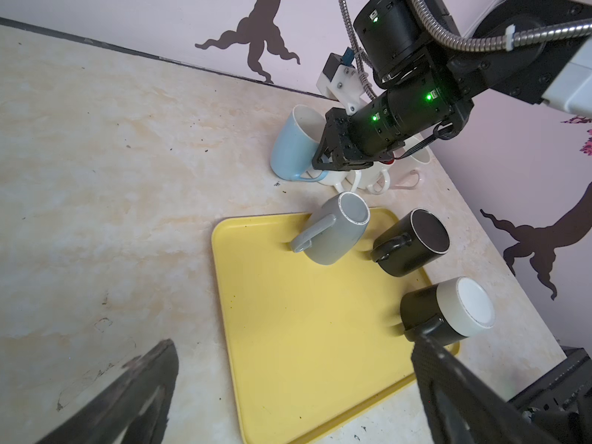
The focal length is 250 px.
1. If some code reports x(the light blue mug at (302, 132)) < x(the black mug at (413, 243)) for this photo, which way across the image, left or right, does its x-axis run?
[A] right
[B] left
A
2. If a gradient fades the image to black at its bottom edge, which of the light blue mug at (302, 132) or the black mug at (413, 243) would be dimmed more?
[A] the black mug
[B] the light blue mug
A
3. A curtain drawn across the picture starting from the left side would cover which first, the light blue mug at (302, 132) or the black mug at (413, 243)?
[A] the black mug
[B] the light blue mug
B
